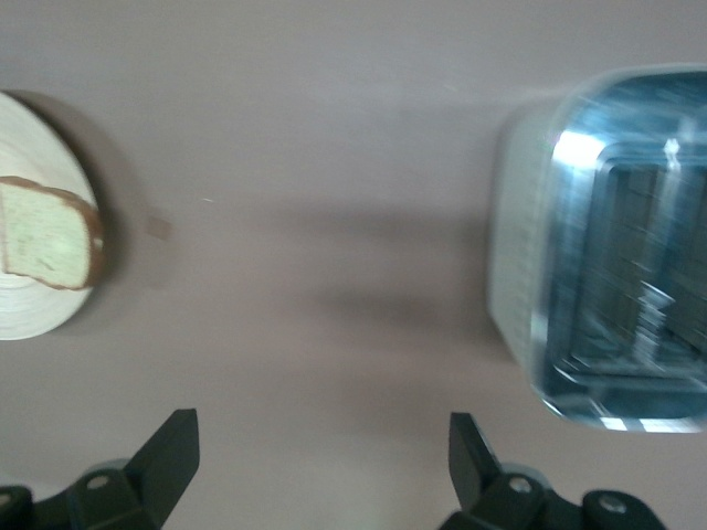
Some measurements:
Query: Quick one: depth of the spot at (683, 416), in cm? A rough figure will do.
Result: 31 centimeters.
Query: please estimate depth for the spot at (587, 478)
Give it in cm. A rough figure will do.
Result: Somewhere near 54 centimeters.
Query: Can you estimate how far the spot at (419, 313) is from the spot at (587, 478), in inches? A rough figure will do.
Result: 12 inches or so.
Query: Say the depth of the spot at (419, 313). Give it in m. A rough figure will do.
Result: That's 0.50 meters.
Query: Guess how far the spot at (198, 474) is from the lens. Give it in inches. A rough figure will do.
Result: Roughly 24 inches.
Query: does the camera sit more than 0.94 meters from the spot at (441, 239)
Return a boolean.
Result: false
